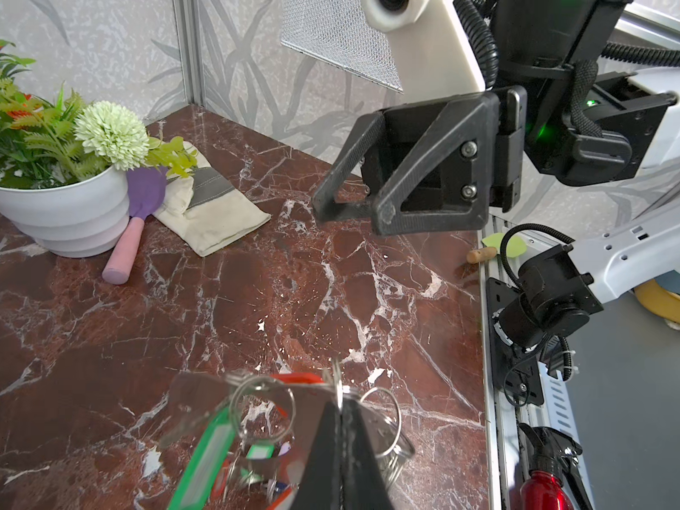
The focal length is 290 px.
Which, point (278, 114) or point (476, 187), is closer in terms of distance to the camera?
point (476, 187)

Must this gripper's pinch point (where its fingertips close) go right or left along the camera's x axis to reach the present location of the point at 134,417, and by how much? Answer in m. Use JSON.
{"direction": "left", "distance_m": 0.200}

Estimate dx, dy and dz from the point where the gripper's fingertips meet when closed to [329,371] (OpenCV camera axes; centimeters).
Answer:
(-1.3, 8.5, 26.2)

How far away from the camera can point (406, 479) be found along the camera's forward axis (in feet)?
1.000

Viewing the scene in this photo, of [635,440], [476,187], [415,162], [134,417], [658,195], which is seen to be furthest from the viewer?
[658,195]

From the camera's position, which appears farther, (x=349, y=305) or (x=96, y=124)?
(x=349, y=305)

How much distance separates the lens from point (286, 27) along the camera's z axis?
49.2cm

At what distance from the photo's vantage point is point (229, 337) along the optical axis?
0.352m

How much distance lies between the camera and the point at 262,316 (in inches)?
14.96

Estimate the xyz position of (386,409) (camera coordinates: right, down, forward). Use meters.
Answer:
(0.055, 0.174, 0.344)

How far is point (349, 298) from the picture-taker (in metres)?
0.433

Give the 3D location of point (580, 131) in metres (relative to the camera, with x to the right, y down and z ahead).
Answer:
(0.167, -0.080, 0.196)

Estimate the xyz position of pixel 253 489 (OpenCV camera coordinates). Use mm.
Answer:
(-81, 205, 268)

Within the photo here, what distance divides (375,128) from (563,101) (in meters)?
0.126

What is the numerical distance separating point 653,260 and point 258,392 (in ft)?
1.471

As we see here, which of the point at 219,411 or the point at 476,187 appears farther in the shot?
the point at 219,411

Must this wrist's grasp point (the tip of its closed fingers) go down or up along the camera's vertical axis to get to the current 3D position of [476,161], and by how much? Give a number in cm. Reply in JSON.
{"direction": "up", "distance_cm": 9.7}

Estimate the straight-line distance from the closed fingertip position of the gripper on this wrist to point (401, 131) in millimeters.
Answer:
160

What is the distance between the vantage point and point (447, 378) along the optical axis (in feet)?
1.279

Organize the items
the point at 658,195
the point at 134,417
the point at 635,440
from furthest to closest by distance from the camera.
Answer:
1. the point at 658,195
2. the point at 635,440
3. the point at 134,417

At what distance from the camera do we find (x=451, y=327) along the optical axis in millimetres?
446

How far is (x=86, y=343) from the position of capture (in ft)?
1.021

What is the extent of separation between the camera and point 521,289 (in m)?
0.405

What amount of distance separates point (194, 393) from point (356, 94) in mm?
585

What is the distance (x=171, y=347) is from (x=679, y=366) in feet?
2.730

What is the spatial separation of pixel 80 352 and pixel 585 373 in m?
0.682

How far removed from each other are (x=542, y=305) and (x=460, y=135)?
0.318m
